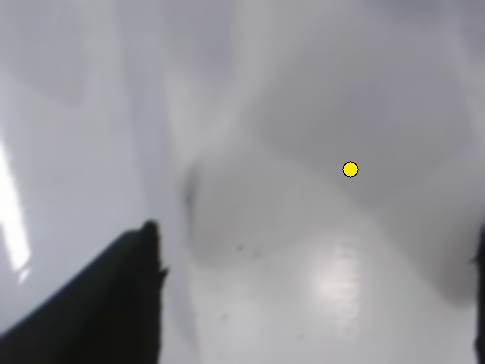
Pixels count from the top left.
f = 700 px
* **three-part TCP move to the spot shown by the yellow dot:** right by 6 mm; up by 15 mm; forward by 10 mm
